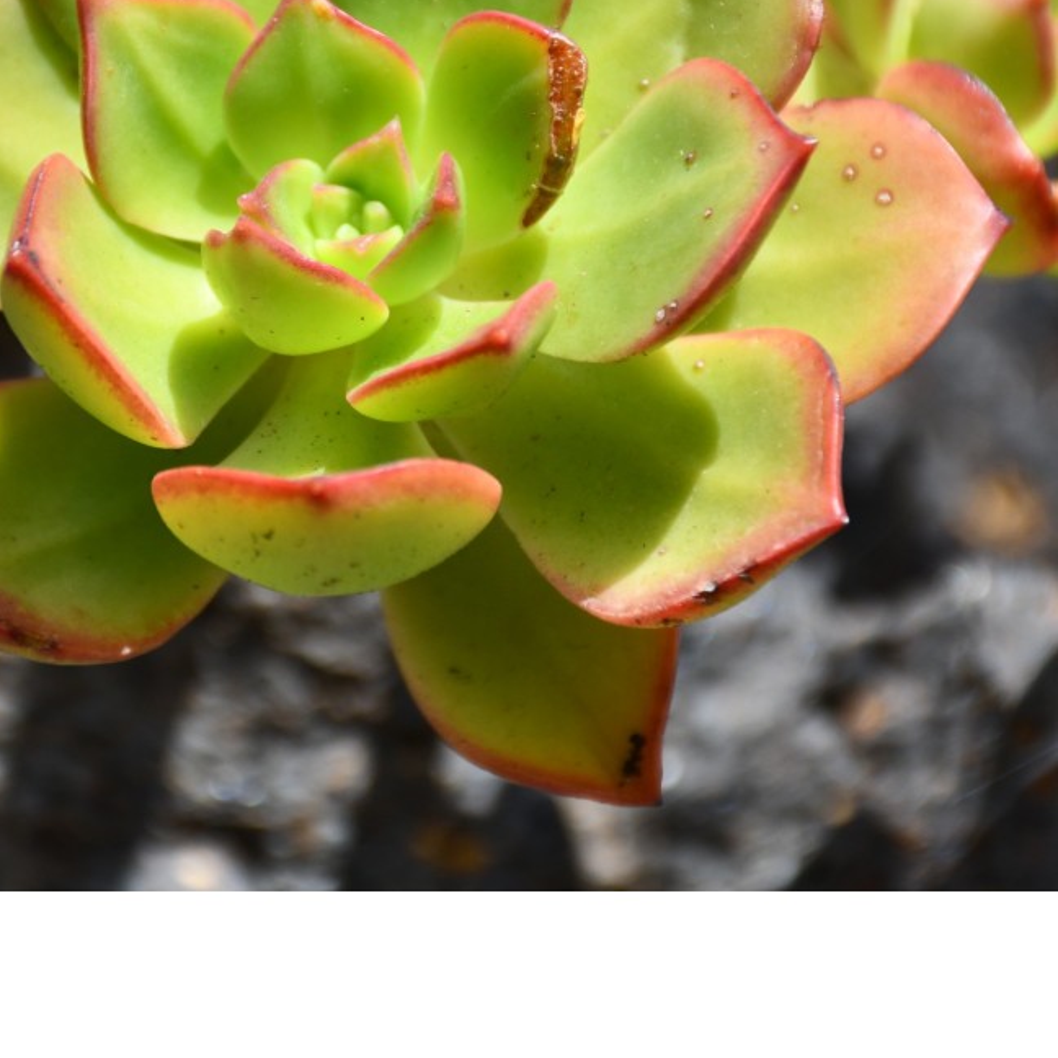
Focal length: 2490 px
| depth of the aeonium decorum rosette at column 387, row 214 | 20.2 cm |
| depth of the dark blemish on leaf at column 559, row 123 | 18.9 cm |
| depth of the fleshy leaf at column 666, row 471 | 18.8 cm |
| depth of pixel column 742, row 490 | 18.3 cm |
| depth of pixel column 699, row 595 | 17.8 cm |
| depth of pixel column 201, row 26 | 19.7 cm |
